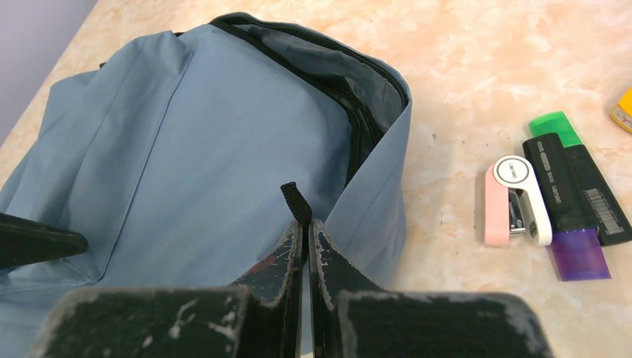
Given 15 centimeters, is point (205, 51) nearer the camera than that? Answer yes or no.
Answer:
no
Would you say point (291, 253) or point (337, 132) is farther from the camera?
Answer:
point (337, 132)
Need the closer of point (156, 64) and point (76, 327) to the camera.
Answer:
point (76, 327)
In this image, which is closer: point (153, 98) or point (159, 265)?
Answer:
point (159, 265)
